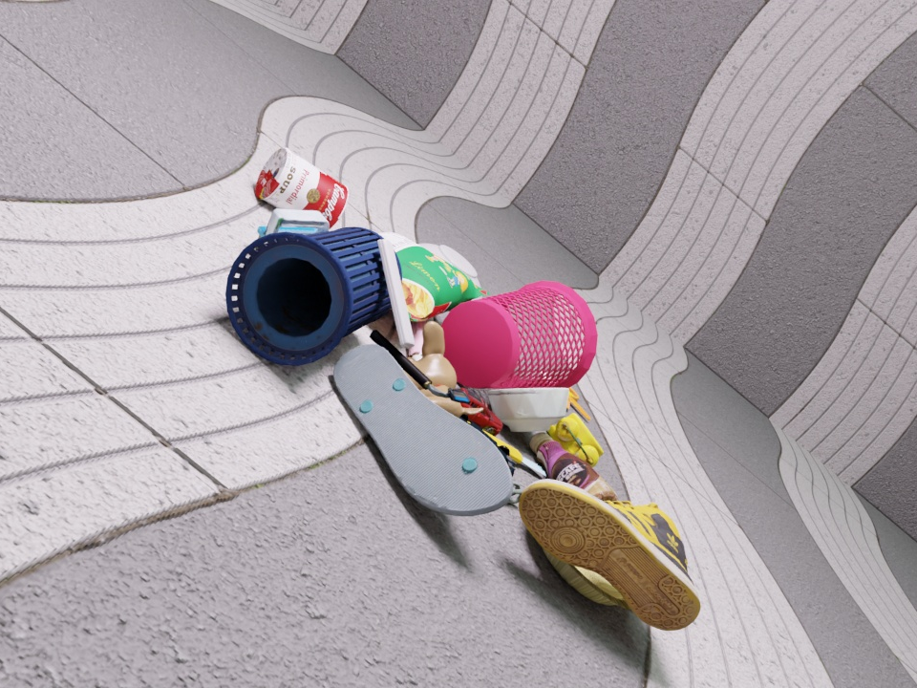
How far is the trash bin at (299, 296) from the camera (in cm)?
102.7
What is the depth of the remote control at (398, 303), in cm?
102.7
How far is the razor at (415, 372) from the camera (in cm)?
100.1
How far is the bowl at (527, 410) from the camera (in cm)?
125.2
